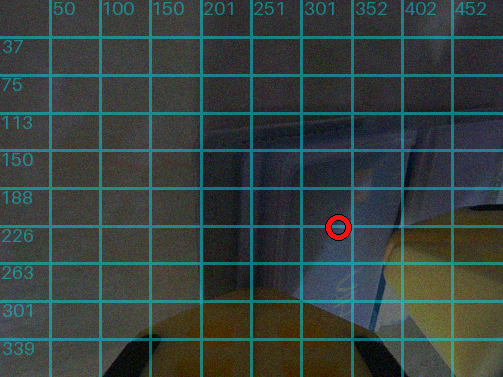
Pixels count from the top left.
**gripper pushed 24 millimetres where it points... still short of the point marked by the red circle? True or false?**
false

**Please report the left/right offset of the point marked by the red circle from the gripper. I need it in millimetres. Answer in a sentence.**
To line the gripper up with the point marked by the red circle, it needs to move 26 millimetres to the right.

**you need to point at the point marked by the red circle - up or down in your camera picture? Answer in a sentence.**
Aiming the end effector at the point marked by the red circle requires, in the camera image, a move up.

